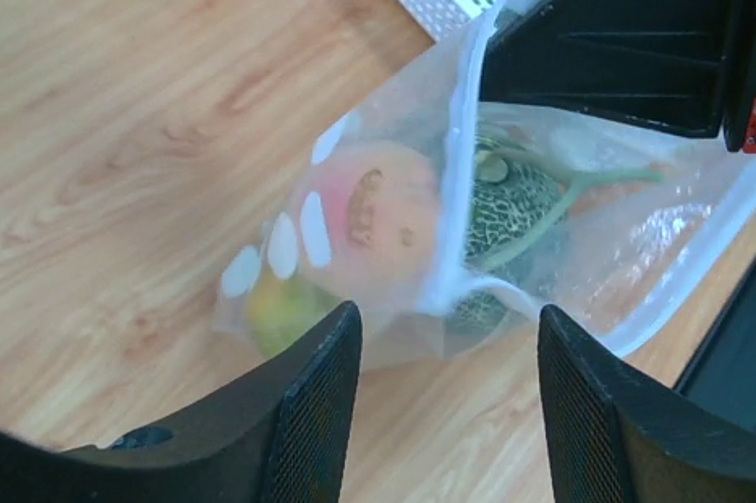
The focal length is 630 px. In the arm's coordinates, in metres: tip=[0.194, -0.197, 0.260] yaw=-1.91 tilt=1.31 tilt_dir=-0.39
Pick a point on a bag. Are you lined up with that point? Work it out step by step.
Bag: pixel (497, 243)
Where the gripper would land, going straight down: (365, 450)
Gap right in the image ≈ 0.030 m
Gap up in the image ≈ 0.052 m
Image right, in the arm's axes = (cos(yaw), sin(yaw)) = (cos(-1.91), sin(-1.91)) = (-0.333, -0.943)
Image up, in the arm's axes = (-sin(yaw), cos(yaw)) = (0.943, -0.333)
Move = gap right × image right + gap up × image up = 0.030 × (-0.333, -0.943) + 0.052 × (0.943, -0.333) = (0.039, -0.046) m
Goal = tip + move = (0.194, -0.197) + (0.039, -0.046) = (0.233, -0.243) m
Distance to move = √(0.039² + (-0.046)²) = 0.060 m
Lined up (within 0.02 m)? 0.060 ≥ 0.02, so no
